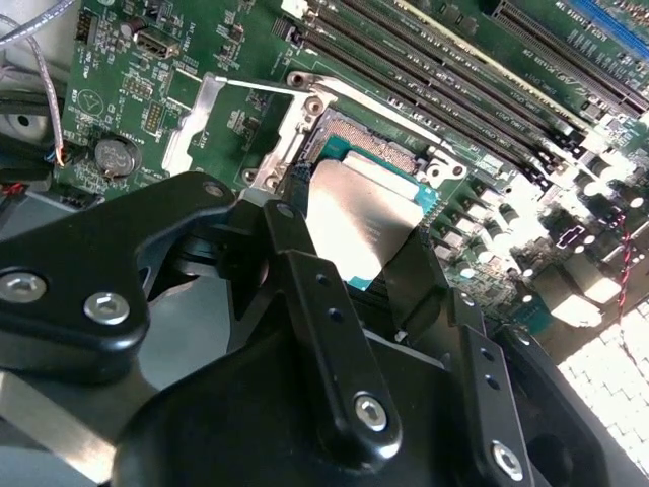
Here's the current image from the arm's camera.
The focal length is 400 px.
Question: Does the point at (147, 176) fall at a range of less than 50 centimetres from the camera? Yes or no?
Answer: Yes

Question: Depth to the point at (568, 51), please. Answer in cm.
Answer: 17.0 centimetres.

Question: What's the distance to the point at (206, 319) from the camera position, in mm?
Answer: Estimated at 215 millimetres.

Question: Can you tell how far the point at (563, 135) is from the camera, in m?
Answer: 0.195 metres, roughly.

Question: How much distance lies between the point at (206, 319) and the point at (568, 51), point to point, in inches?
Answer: approx 8.4 inches

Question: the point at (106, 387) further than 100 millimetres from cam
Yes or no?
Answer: No

